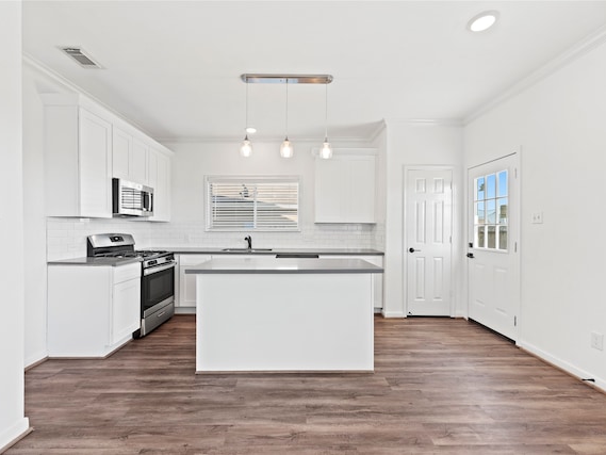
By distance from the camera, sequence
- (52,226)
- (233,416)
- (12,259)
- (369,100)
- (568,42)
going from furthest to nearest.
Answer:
(369,100) → (52,226) → (568,42) → (233,416) → (12,259)

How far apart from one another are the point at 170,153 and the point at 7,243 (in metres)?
3.82

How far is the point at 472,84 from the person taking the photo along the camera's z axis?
3.63m

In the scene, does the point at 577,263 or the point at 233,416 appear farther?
the point at 577,263

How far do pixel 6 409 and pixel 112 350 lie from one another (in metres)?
1.52

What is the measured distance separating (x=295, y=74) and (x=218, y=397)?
2.83 metres

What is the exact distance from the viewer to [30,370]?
298 centimetres

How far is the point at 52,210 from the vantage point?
128 inches

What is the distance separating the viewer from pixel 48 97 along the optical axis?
3191 millimetres

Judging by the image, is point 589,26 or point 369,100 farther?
point 369,100

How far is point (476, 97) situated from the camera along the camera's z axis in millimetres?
3977

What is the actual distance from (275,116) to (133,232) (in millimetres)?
2548

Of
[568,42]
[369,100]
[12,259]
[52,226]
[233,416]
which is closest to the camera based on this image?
[12,259]

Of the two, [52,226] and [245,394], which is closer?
[245,394]

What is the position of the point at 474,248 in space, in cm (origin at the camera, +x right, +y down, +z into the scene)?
(218, 27, 455)

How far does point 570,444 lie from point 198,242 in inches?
195

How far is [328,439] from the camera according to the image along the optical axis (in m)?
2.04

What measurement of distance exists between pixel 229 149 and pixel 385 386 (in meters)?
4.25

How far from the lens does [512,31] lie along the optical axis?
2652 mm

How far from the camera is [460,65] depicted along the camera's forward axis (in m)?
3.19

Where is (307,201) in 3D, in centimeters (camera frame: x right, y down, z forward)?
(7, -41, 572)

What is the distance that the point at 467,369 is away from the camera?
3.09 metres

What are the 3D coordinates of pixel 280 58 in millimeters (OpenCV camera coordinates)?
(-193, -1448, 3026)
